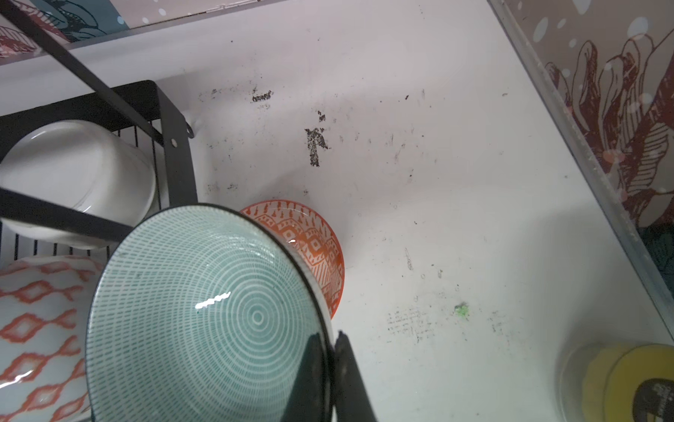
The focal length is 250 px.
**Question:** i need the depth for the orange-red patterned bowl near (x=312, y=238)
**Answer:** 222 mm

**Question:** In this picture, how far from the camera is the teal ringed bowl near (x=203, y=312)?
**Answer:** 133 mm

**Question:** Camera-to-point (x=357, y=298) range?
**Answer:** 259 mm

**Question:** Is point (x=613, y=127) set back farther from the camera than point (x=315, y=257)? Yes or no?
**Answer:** Yes

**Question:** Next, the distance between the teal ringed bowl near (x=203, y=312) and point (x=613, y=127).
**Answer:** 475 mm

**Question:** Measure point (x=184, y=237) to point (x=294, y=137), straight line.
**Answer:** 208 mm

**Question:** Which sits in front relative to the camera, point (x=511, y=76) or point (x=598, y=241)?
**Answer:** Point (x=598, y=241)

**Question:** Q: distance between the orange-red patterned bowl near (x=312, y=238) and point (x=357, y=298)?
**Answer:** 82 mm

